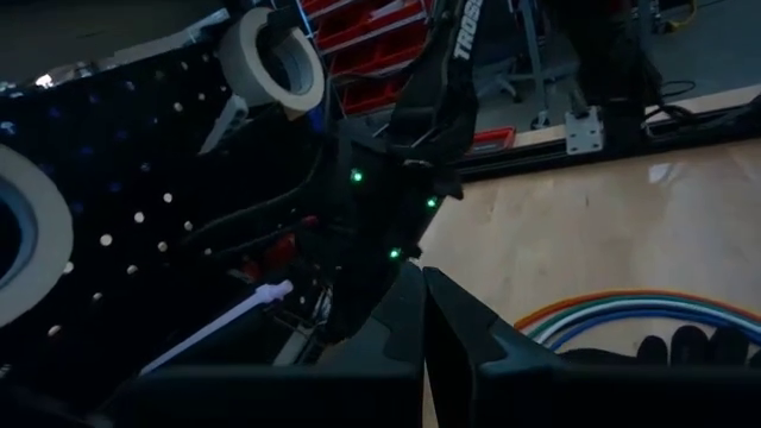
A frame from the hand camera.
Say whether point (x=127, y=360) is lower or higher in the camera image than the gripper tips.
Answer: Lower.
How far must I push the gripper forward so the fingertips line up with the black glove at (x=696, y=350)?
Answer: Around 6.2 inches.
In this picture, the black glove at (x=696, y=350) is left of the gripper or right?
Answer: Right.
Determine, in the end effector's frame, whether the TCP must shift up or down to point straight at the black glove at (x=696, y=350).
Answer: Down.
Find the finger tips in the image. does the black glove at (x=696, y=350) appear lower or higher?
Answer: Lower.
